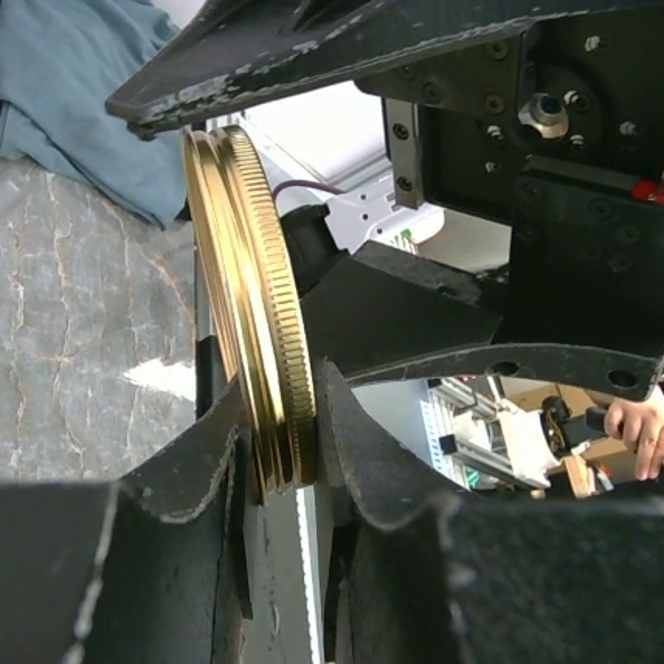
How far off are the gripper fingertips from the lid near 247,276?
About 54 millimeters.

